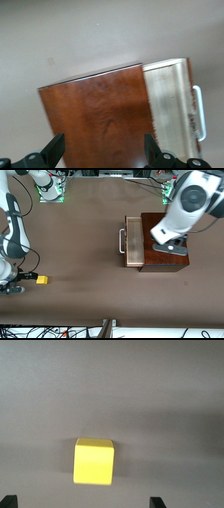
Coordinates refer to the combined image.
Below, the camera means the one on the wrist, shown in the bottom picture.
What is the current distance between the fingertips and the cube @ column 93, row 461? About 0.116 metres
